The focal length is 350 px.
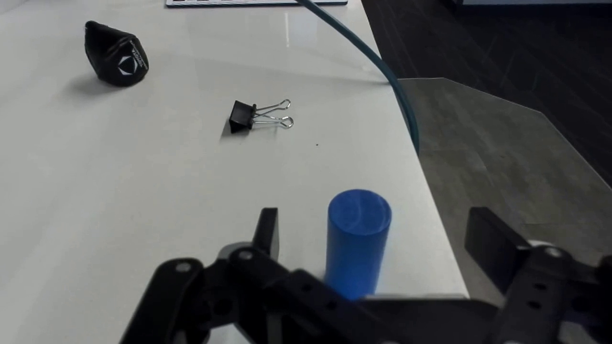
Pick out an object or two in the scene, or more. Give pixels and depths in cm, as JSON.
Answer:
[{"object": "worktop", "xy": [158, 200], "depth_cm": 26.0}, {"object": "blue block", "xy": [358, 246], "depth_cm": 15.8}, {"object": "binder clip", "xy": [242, 116], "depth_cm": 32.0}]

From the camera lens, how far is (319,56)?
0.44m

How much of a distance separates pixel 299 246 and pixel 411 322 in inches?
5.49

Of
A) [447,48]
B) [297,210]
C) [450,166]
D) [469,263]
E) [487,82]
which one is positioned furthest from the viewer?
[447,48]

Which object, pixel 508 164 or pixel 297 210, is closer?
pixel 297 210

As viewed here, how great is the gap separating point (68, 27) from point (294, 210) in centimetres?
54.0

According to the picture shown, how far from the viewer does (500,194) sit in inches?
60.52

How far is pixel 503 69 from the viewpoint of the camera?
2.42 m

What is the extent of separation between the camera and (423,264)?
21.1 cm

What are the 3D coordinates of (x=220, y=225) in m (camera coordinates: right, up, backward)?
(-0.060, -0.035, -0.239)

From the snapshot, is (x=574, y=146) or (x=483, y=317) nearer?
(x=483, y=317)

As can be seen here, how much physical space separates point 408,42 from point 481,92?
0.87m

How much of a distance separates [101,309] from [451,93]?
7.620ft

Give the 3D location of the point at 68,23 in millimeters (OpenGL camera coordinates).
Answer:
(-386, 244, -565)

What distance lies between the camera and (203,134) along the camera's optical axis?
1.056ft

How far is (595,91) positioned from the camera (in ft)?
7.15

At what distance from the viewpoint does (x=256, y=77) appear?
1.335ft

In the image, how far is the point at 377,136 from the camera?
31.3 centimetres
